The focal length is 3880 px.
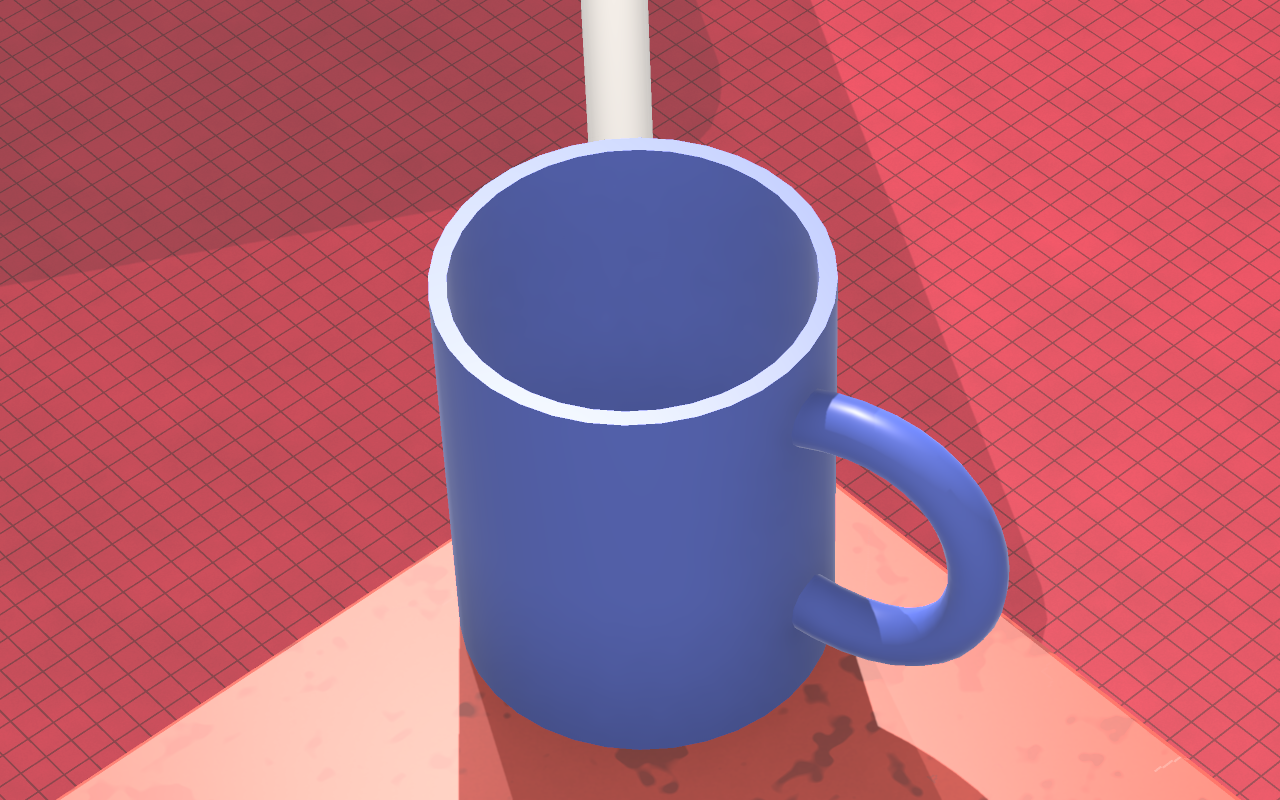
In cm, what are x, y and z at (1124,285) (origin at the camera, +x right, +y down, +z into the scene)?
(22.9, -5.4, 183.3)

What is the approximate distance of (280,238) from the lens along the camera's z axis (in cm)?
187.2

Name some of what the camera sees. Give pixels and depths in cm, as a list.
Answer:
- mug (678, 508): 61.9 cm

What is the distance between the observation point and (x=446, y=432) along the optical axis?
0.638 meters

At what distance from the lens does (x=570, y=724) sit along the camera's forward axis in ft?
2.169

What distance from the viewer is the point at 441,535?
1.736m

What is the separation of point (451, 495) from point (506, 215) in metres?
0.048

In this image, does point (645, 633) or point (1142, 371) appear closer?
point (645, 633)

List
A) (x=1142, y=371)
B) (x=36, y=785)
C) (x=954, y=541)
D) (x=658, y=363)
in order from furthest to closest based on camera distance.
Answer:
(x=1142, y=371) > (x=36, y=785) > (x=658, y=363) > (x=954, y=541)

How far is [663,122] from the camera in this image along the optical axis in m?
1.922

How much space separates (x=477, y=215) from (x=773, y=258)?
5.1 centimetres

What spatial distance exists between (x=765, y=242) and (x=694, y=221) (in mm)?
14

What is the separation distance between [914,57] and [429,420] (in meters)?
0.339

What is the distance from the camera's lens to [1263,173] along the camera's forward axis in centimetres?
188.3

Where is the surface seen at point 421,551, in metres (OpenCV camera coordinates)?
(-0.097, 0.068, 1.730)

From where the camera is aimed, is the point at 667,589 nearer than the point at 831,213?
Yes

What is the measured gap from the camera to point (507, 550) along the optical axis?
63.7cm

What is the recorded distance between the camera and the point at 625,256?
2.182ft
